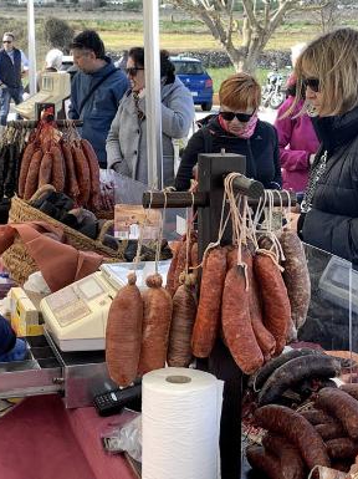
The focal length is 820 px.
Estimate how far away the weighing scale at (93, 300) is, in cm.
229.5
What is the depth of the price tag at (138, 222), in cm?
311.5
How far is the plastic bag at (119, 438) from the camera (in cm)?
187.3
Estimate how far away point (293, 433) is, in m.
1.62
